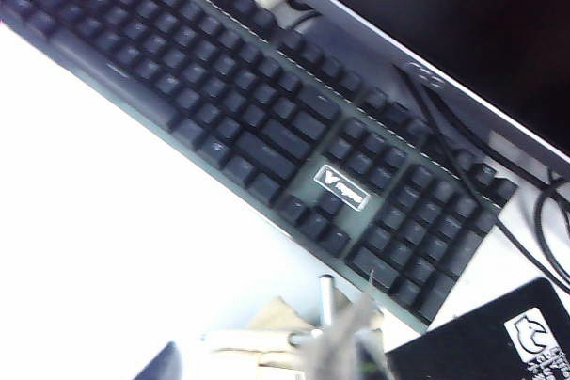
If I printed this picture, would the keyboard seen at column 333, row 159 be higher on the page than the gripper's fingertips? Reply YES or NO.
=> YES
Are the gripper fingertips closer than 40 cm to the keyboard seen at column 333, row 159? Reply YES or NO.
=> YES
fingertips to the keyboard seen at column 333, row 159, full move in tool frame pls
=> 2.5 cm to the right, 7.8 cm down, 22.8 cm forward
